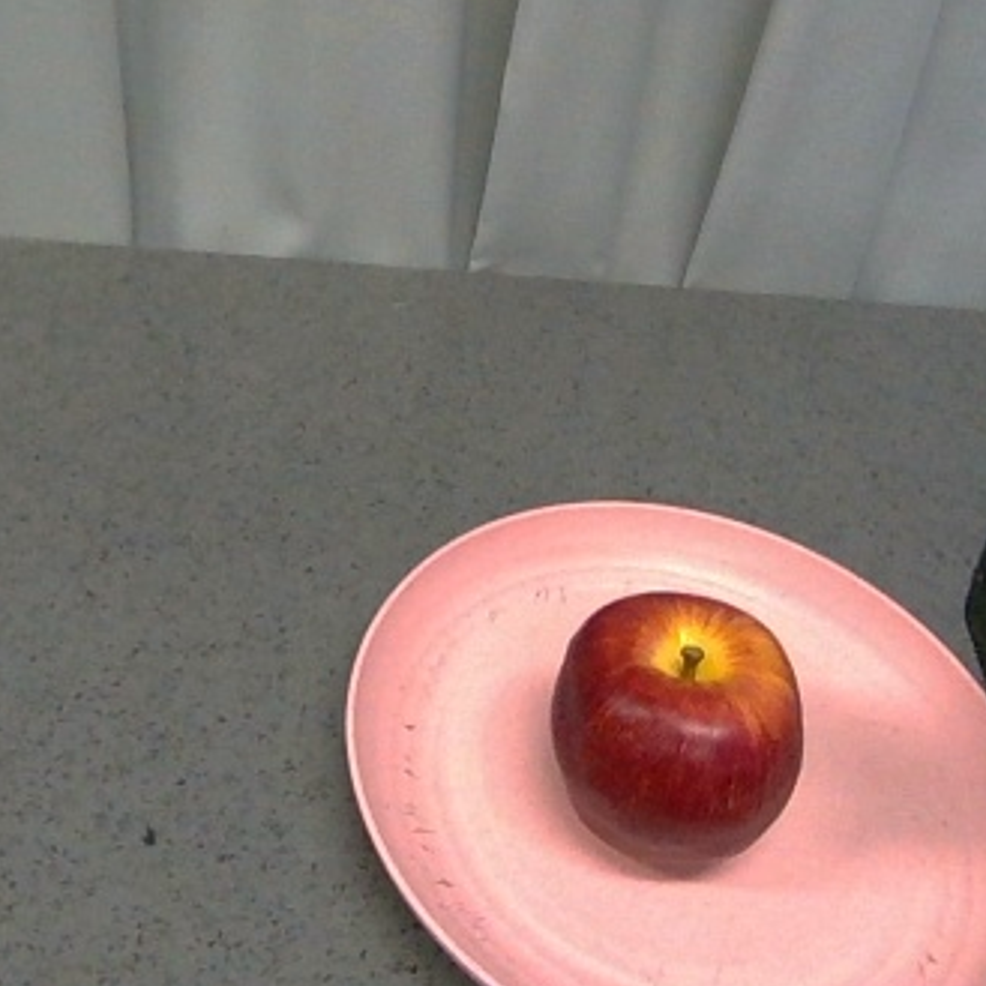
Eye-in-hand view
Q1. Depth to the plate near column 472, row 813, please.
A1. Estimated at 39.6 cm.

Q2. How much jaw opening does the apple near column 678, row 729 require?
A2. I'd estimate 7.4 cm.

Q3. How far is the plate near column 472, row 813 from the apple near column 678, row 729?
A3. Straight line: 8.4 cm.

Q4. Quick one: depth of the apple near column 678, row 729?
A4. 34.9 cm, roughly.

